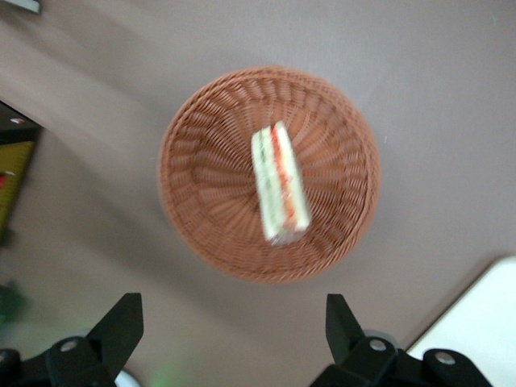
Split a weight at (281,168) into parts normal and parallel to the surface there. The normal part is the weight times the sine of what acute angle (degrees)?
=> about 49 degrees
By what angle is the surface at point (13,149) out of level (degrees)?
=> about 89 degrees
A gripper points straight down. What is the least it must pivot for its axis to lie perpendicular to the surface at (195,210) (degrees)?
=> about 51 degrees
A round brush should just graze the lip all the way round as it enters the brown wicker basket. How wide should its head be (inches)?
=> about 10.8 inches
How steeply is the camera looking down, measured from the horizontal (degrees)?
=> about 72 degrees
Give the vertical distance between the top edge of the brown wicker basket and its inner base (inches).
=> about 1.8 inches
